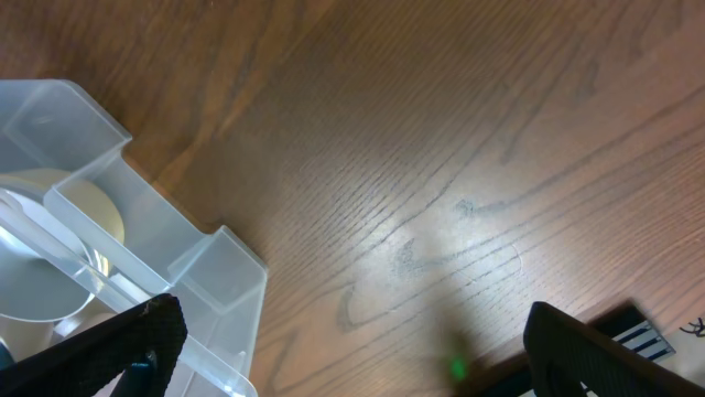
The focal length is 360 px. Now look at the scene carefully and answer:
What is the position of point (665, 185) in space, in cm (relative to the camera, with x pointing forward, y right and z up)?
(29.2, 26.2, 0.9)

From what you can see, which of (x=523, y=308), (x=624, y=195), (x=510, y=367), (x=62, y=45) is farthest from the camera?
(x=510, y=367)

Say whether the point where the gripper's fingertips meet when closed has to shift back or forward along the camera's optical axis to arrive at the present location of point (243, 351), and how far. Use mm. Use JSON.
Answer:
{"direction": "forward", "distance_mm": 148}

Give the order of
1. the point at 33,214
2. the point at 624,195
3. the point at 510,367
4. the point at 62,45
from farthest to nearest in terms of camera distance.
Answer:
the point at 510,367 > the point at 624,195 > the point at 62,45 > the point at 33,214

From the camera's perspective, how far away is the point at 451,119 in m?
0.28

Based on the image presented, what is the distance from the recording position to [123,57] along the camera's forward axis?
26.4 cm

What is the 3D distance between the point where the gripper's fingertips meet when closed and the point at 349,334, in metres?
0.30

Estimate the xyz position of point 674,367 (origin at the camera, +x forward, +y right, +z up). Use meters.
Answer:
(0.380, 0.348, -0.183)

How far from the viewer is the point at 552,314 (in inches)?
3.29

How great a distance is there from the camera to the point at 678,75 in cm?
25.6

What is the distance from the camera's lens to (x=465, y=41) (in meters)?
0.25

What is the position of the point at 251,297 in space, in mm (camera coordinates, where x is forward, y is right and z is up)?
(345, -94, -97)

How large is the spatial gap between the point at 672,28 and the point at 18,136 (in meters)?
0.50

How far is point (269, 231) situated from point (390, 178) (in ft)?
0.39

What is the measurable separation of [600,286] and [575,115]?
0.18 meters

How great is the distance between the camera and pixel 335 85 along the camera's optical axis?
0.876ft

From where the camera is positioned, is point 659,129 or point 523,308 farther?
point 523,308

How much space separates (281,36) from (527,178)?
22.2cm

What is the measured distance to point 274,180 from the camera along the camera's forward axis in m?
0.30

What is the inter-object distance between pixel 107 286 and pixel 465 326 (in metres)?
0.32

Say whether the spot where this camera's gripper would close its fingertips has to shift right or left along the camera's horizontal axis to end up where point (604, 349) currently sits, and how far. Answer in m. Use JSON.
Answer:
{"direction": "right", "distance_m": 0.049}

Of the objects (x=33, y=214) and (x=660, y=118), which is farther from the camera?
(x=660, y=118)

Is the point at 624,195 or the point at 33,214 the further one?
the point at 624,195

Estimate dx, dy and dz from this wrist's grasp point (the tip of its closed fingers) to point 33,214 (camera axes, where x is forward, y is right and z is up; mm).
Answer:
(98, -172, 25)

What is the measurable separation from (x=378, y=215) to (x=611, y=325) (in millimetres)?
262

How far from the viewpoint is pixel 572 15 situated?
24.2 cm

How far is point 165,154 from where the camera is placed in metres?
0.30
